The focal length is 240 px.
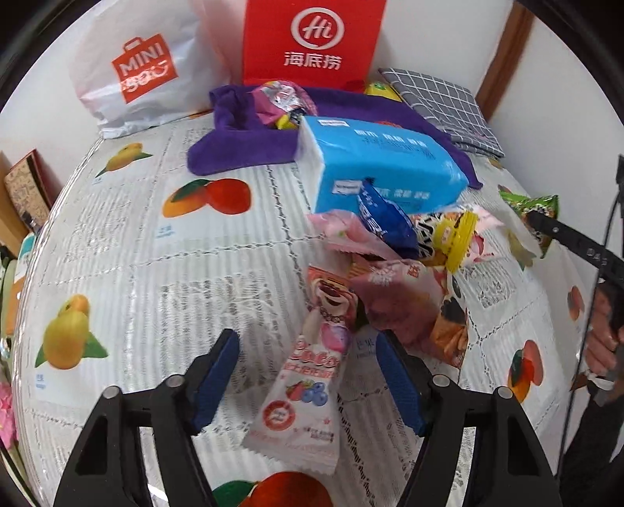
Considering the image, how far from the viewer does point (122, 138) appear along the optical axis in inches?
9.95

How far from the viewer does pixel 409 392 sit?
7.3 cm

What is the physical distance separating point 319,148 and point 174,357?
6.71 inches

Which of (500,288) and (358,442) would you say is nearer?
(358,442)

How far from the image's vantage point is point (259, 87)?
0.197 meters

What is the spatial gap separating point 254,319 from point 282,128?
18.9 centimetres

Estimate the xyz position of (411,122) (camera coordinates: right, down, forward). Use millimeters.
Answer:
(188, -269, 344)

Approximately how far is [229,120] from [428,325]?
0.263 m

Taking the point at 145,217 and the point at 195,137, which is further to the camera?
the point at 195,137

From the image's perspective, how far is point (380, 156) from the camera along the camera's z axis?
0.537 feet

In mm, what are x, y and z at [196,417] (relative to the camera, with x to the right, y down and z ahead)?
(-36, 48, 62)

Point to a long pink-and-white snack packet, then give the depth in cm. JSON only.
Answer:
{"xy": [308, 386], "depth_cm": 9.2}

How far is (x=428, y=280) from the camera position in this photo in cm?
10.6

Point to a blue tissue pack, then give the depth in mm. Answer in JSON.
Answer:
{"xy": [374, 164], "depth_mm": 161}

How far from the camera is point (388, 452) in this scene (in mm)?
106

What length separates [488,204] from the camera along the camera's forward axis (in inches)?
10.68

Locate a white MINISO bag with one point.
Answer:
[144,70]

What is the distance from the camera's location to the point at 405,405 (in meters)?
0.074

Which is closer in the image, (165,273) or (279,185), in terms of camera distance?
(165,273)

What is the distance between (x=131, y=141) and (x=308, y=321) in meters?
0.363
